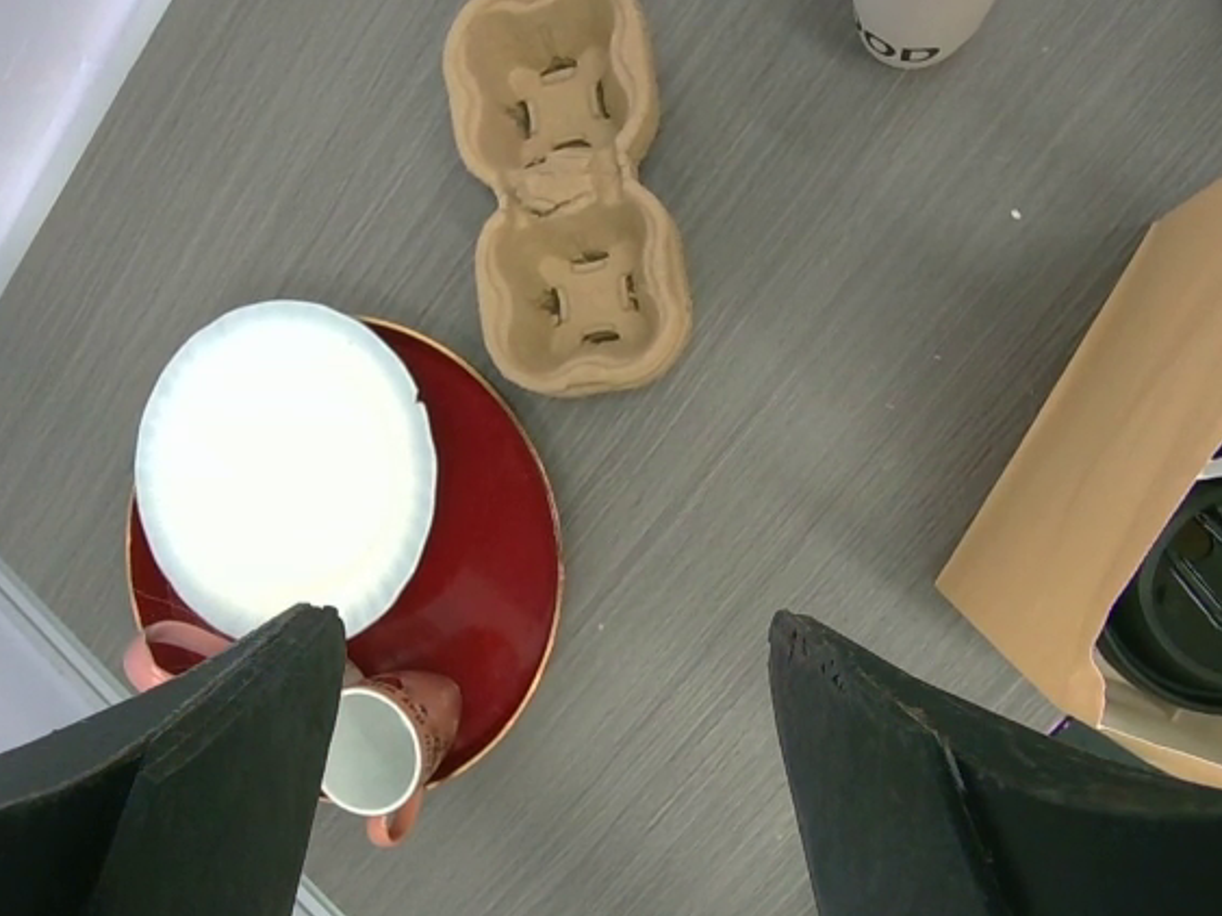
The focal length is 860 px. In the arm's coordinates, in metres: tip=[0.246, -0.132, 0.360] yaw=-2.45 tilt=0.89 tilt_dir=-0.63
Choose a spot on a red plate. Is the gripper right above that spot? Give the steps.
Red plate: pixel (476, 615)
Spot straight below the gripper: (732, 532)
Error right in the picture ≈ -0.153 m
Error up in the picture ≈ -0.053 m
Picture right, in the arm's axes = (cos(yaw), sin(yaw)) = (cos(-2.45), sin(-2.45)) = (-0.770, -0.638)
Picture up, in the arm's axes = (-sin(yaw), cos(yaw)) = (0.638, -0.770)
Move = error right × picture right + error up × picture up = -0.153 × (-0.770, -0.638) + (-0.053) × (0.638, -0.770) = (0.084, 0.138) m
Target = tip + move = (0.246, -0.132) + (0.084, 0.138) = (0.330, 0.006) m
Length of the move = √(0.084² + 0.138²) = 0.162 m
Lined up (within 0.02 m)? 0.162 ≥ 0.02, so no
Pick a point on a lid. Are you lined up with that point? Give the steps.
Lid: pixel (283, 441)
Spot straight below the gripper: (732, 532)
Error right in the picture ≈ -0.274 m
Error up in the picture ≈ 0.053 m
Picture right, in the arm's axes = (cos(yaw), sin(yaw)) = (cos(-2.45), sin(-2.45)) = (-0.770, -0.638)
Picture up, in the arm's axes = (-sin(yaw), cos(yaw)) = (0.638, -0.770)
Move = error right × picture right + error up × picture up = -0.274 × (-0.770, -0.638) + 0.053 × (0.638, -0.770) = (0.245, 0.134) m
Target = tip + move = (0.246, -0.132) + (0.245, 0.134) = (0.491, 0.002) m
Length of the move = √(0.245² + 0.134²) = 0.279 m
Lined up (within 0.02 m)? 0.279 ≥ 0.02, so no
